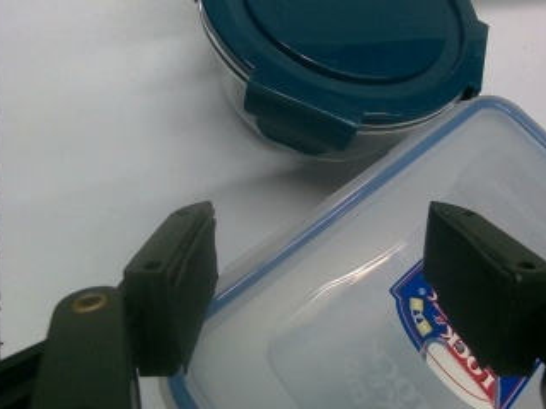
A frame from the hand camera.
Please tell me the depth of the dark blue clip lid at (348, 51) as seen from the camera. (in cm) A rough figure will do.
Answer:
~17 centimeters.
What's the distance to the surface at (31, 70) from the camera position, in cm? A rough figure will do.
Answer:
~22 centimeters.
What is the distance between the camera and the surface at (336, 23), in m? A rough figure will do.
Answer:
~0.18 meters.
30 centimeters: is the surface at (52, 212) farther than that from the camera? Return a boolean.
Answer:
False
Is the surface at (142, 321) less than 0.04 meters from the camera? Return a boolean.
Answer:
False
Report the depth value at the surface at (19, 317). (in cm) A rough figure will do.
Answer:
~17 centimeters.
